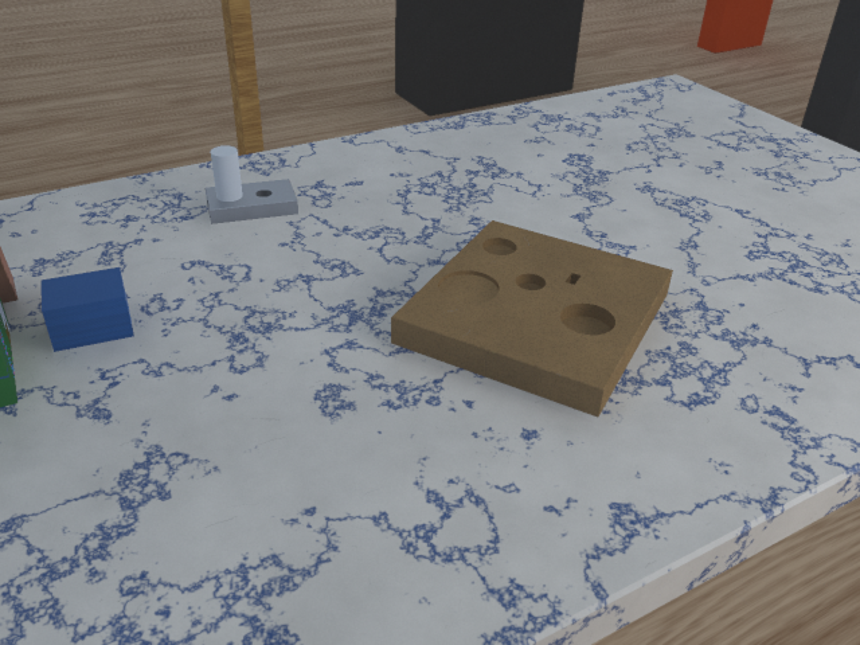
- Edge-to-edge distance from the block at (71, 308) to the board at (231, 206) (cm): 11.2
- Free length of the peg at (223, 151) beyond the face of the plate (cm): 3.6
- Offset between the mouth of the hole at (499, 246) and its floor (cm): 0.5
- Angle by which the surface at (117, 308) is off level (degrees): 90
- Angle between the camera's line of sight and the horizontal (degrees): 35
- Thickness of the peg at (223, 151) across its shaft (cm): 1.9
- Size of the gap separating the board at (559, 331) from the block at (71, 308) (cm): 15.3
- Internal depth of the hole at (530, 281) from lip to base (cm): 0.7
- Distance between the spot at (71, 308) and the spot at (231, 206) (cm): 16.8
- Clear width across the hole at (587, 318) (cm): 3.3
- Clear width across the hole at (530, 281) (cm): 1.9
